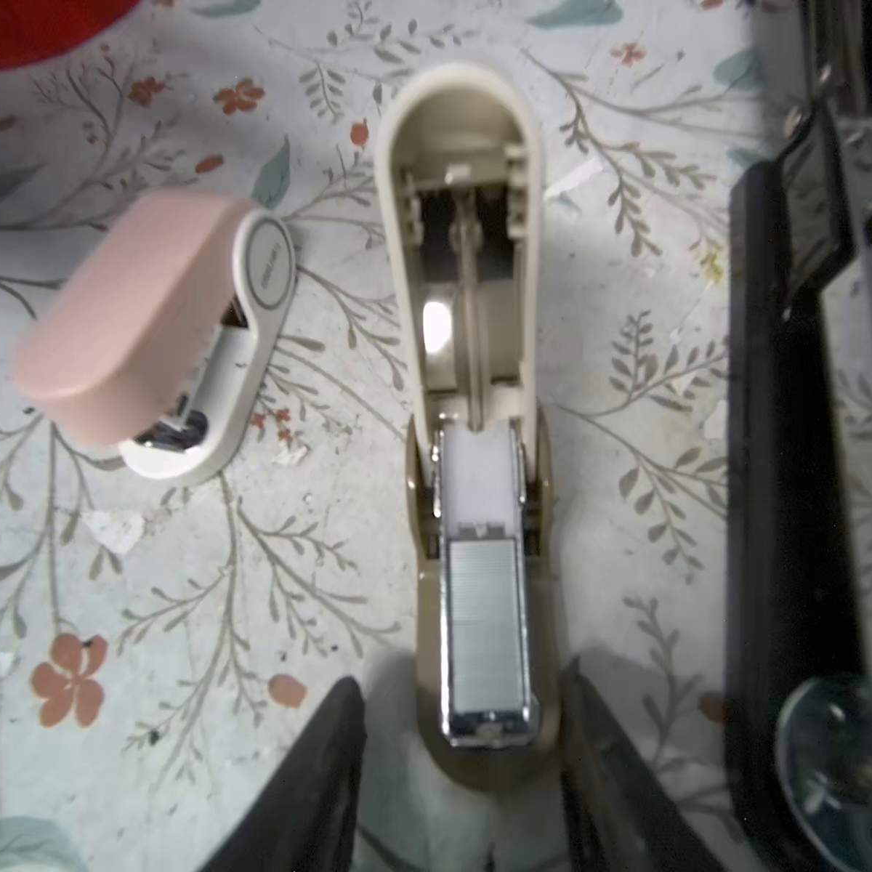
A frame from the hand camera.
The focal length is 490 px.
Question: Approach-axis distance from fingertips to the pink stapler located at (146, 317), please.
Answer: approx. 3.1 centimetres

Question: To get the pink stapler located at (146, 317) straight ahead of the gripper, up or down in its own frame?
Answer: up

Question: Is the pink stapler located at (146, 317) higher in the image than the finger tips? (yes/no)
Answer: yes

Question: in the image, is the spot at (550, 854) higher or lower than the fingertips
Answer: lower

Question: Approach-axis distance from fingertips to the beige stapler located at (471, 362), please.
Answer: approx. 2.0 centimetres

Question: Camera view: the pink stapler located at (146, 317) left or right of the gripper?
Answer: left

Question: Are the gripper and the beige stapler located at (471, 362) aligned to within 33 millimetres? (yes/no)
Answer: no

